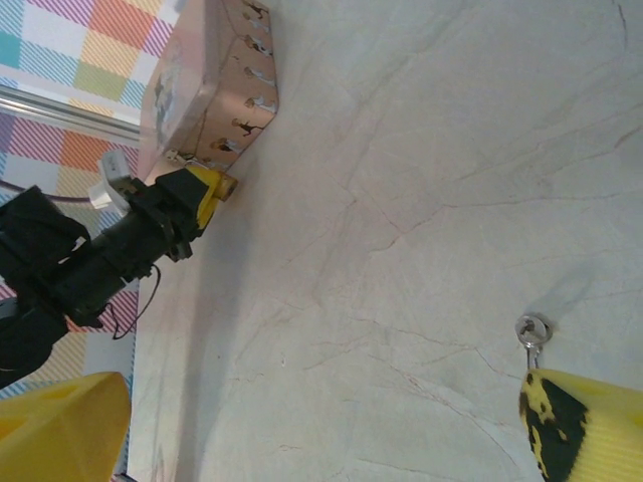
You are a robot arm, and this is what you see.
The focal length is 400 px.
### Could you tell me how far to the left or right the key at [530, 333] is from the fingers?
[A] left 0.104 m
[B] right 0.104 m
B

### What distance separates the key at [530, 333] from the camera?
[A] 0.062 m
[B] 0.110 m
[C] 0.193 m
C

